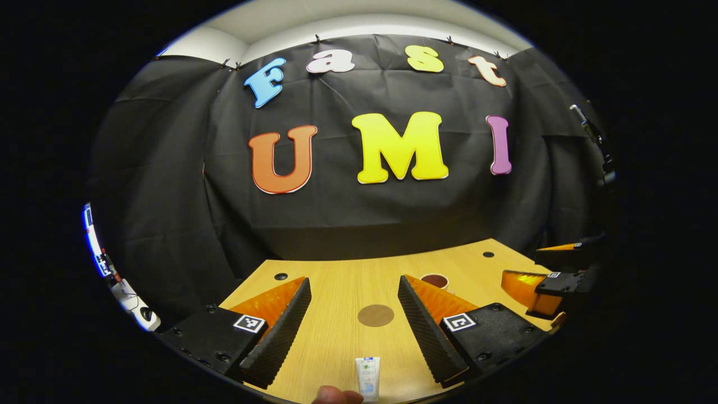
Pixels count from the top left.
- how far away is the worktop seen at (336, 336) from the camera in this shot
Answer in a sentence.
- The depth is 29.5cm.
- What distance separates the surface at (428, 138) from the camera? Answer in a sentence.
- It's about 58.6cm away.
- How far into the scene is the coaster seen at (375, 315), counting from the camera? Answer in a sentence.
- The coaster seen at (375, 315) sits about 36.3cm away.
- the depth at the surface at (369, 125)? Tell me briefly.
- Around 59.6cm.
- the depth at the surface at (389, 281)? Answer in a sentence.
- Its depth is about 50.6cm.
